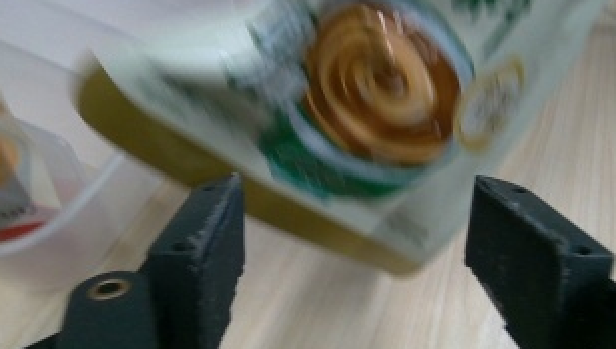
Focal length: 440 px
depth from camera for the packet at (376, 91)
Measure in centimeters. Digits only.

12

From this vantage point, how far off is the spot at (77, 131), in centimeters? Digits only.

21

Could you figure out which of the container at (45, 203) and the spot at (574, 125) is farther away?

spot at (574, 125)

